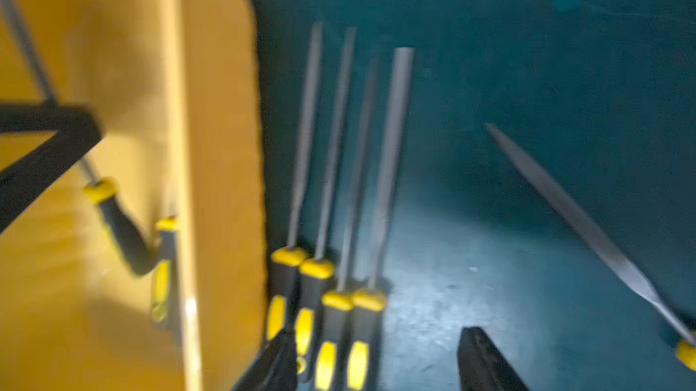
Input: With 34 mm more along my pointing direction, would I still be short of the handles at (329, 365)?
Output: Yes
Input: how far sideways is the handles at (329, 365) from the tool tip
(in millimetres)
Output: 18 to the left
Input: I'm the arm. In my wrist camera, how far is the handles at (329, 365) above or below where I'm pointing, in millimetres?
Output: 75 down
